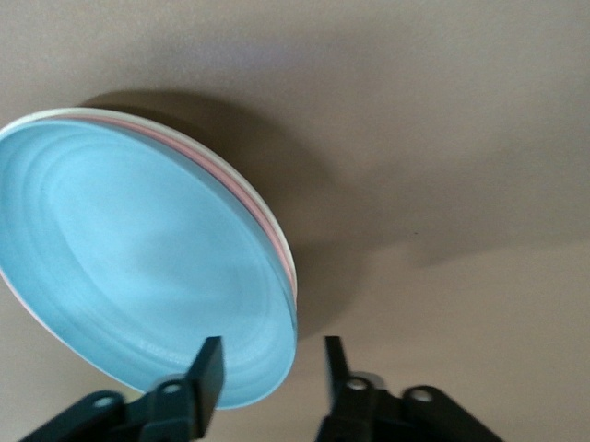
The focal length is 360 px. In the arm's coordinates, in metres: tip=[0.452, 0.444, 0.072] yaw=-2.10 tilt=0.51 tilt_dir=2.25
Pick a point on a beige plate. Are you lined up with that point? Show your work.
Beige plate: at (290, 267)
Where the gripper would land: (299, 262)
Offset right in the picture: about 0.004 m
Offset up in the picture: about 0.028 m
Picture right, in the arm's axes = (cos(yaw), sin(yaw)) = (cos(-2.10), sin(-2.10)) = (-0.505, -0.863)
Picture up, in the arm's axes = (-sin(yaw), cos(yaw)) = (0.863, -0.505)
Move = offset right * picture right + offset up * picture up = 0.004 * (-0.505, -0.863) + 0.028 * (0.863, -0.505) = (0.022, -0.018) m
New position = tip + move = (0.452, 0.444) + (0.022, -0.018) = (0.474, 0.426) m
Length of the move = sqrt(0.022^2 + (-0.018)^2) = 0.028 m
Lined up (within 0.02 m)? 0.028 >= 0.02, so no
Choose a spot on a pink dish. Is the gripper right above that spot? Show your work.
Pink dish: at (261, 213)
Where the gripper would land: (299, 262)
Offset right in the picture: about -0.010 m
Offset up in the picture: about 0.058 m
Picture right, in the arm's axes = (cos(yaw), sin(yaw)) = (cos(-2.10), sin(-2.10)) = (-0.505, -0.863)
Picture up, in the arm's axes = (-sin(yaw), cos(yaw)) = (0.863, -0.505)
Move = offset right * picture right + offset up * picture up = -0.010 * (-0.505, -0.863) + 0.058 * (0.863, -0.505) = (0.055, -0.021) m
New position = tip + move = (0.452, 0.444) + (0.055, -0.021) = (0.507, 0.423) m
Length of the move = sqrt(0.055^2 + (-0.021)^2) = 0.059 m
Lined up (within 0.02 m)? 0.059 >= 0.02, so no
